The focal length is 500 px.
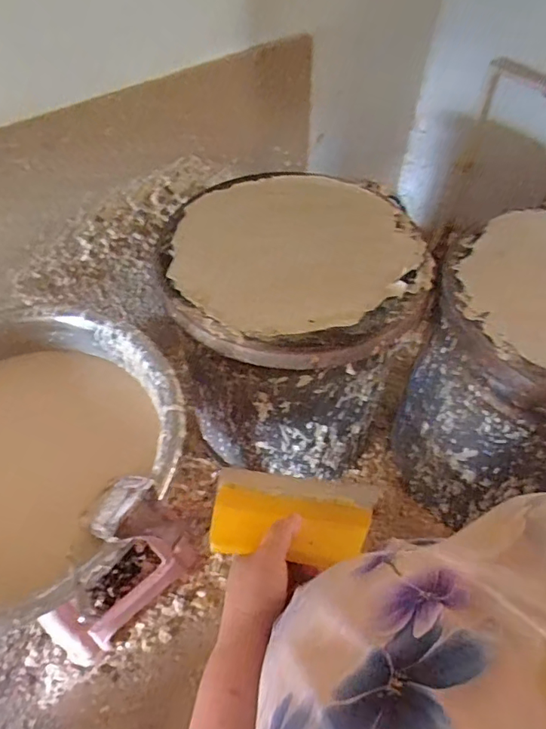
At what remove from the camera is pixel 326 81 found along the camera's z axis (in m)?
1.184

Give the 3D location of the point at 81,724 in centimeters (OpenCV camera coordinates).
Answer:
(-43.6, 81.8, 113.0)

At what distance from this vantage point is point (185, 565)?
128.6cm

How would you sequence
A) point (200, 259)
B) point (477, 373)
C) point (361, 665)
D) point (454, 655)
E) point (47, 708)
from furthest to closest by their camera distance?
point (47, 708) → point (200, 259) → point (477, 373) → point (361, 665) → point (454, 655)

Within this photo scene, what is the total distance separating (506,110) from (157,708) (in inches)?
65.26

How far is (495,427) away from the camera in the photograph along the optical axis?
980mm

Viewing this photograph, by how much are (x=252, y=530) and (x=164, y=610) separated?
37.69 inches

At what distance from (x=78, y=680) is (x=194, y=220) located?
1.093 meters

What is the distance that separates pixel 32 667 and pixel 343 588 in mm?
1217

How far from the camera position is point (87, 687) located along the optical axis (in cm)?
116.6

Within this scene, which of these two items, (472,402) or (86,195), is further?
(86,195)

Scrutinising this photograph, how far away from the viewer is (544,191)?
1622mm

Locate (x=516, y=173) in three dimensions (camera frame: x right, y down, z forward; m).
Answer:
(0.757, -0.591, 1.543)

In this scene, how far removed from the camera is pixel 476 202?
168.6cm

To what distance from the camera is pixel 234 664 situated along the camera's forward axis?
0.358 metres

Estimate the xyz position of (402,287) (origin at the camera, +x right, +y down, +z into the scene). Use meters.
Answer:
(0.242, -0.145, 0.932)

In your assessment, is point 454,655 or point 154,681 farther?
point 154,681

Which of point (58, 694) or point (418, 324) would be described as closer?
point (418, 324)

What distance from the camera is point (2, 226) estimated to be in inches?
43.65

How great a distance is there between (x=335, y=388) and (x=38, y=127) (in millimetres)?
791

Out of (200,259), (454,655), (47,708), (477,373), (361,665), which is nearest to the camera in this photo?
(454,655)

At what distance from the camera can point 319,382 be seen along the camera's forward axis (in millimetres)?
999

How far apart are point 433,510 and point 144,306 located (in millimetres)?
995
